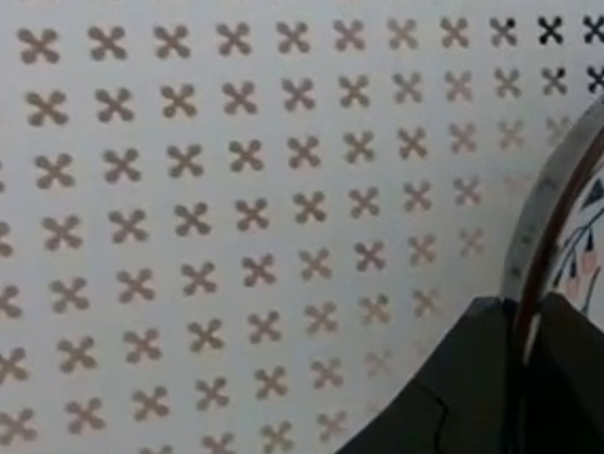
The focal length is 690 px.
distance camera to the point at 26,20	13 cm
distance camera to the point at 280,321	14 cm
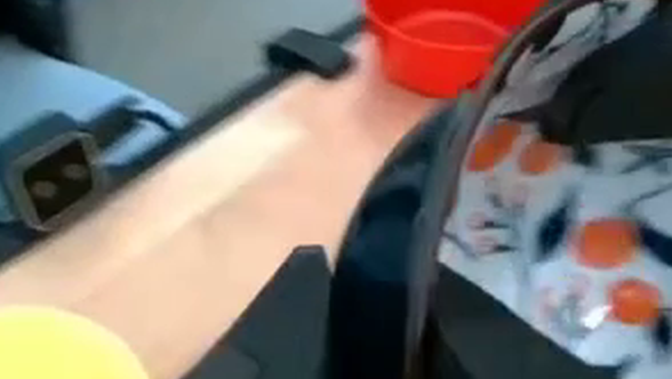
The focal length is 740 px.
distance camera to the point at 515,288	15 cm
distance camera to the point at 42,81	77 cm
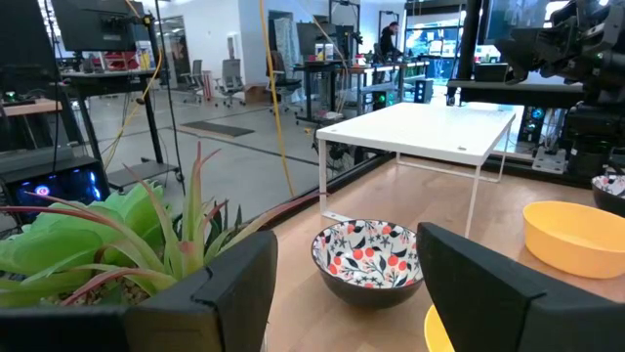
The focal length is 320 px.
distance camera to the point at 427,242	10 cm
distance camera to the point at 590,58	46 cm
